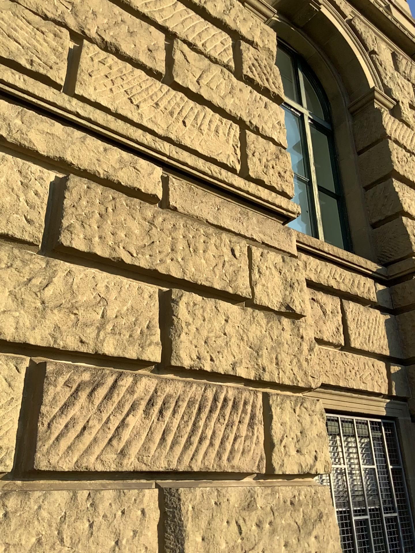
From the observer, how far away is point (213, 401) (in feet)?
7.89

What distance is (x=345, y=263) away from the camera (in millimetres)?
4266

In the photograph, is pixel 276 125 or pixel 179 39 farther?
pixel 276 125

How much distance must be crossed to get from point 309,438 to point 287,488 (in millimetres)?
348

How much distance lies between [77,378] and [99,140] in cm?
136

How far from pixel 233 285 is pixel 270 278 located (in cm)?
36

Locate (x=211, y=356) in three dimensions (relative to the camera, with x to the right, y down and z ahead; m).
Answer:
(0.03, 0.47, 2.54)

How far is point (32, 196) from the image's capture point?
89.8 inches

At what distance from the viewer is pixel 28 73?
98.8 inches

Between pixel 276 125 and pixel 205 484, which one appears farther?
pixel 276 125

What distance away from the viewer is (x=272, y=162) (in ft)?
12.0

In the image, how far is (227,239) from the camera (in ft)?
9.75

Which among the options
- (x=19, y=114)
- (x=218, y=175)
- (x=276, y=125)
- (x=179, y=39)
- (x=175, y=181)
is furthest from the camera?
(x=276, y=125)

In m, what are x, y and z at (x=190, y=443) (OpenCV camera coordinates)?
(-0.08, 0.83, 2.22)

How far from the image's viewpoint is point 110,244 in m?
2.40

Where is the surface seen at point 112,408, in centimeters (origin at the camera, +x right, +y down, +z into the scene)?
(-42, 61, 204)

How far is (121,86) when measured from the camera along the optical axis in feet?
9.56

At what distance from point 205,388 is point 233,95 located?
94.4 inches

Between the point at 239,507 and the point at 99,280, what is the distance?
1316 mm

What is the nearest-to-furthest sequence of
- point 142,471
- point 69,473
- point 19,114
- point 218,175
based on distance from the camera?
1. point 69,473
2. point 142,471
3. point 19,114
4. point 218,175

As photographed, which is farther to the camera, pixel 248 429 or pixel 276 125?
pixel 276 125

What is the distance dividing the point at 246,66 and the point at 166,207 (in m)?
1.89

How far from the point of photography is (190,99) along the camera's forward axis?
10.8 ft
